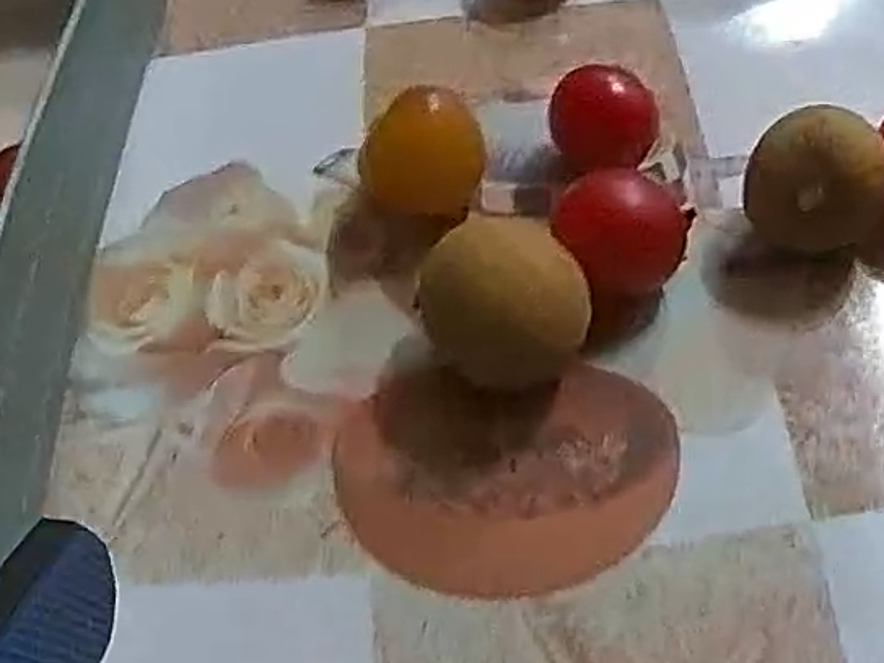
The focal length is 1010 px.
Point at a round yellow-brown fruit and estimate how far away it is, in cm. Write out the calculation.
Position in the image: (502, 297)
Edges: (441, 241), (565, 365)
Size in the image = √((565 - 441)² + (365 - 241)²) = 175 px
True size ≈ 2.6 cm
Distance from the camera = focal length · true size / size in the image = 1010 · 2.6 / 175 = 15.0 cm
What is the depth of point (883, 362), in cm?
15.7
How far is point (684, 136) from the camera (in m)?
0.191
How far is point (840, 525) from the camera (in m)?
0.140
